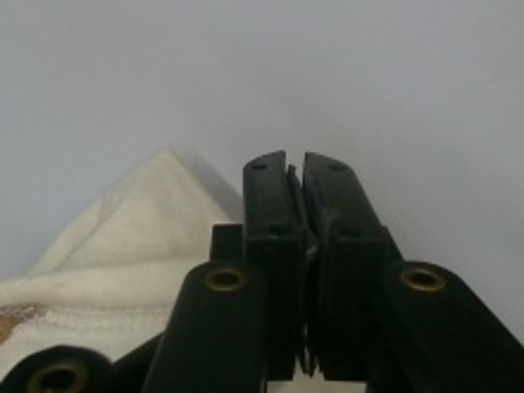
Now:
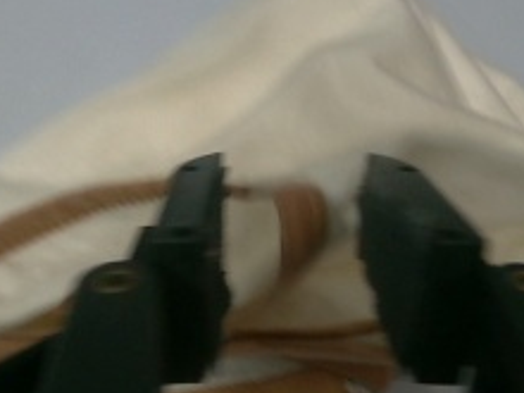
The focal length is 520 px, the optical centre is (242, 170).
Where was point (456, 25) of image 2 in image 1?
hidden
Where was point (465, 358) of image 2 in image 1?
on the gripper
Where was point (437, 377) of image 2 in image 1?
on the gripper
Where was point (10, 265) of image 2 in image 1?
out of view
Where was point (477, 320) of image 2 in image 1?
on the gripper
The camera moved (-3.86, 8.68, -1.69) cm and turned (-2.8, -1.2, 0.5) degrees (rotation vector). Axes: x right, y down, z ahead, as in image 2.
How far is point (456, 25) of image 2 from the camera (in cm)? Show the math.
In image 1: hidden, so can't triangulate
Depth by eye ≈ 18.4 cm
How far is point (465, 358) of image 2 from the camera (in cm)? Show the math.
In image 1: it moves with the camera, so can't triangulate
Depth by eye ≈ 7.5 cm
